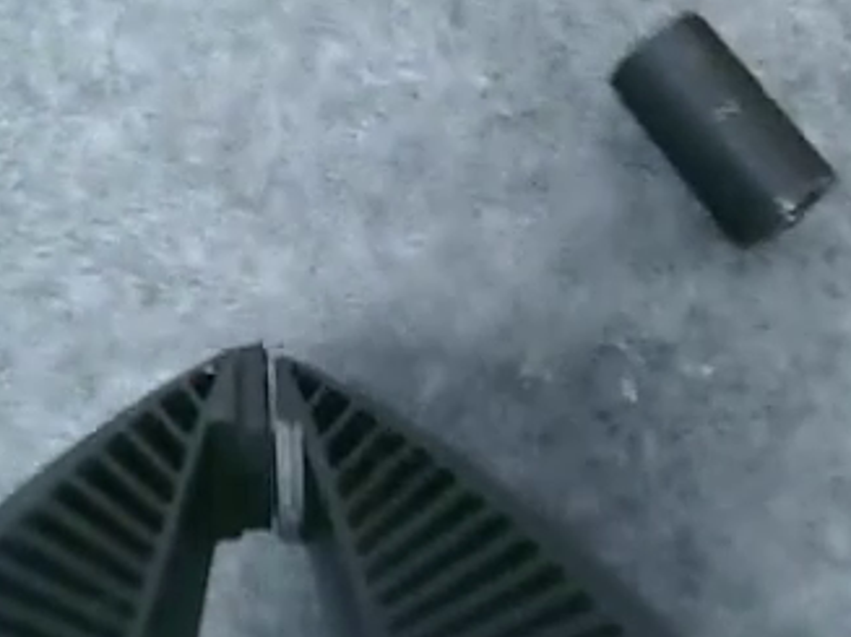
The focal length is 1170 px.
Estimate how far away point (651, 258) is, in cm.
18.4
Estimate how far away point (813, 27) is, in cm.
20.4
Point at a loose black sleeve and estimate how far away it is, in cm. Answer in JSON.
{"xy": [722, 128], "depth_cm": 17.6}
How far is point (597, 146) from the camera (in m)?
0.192
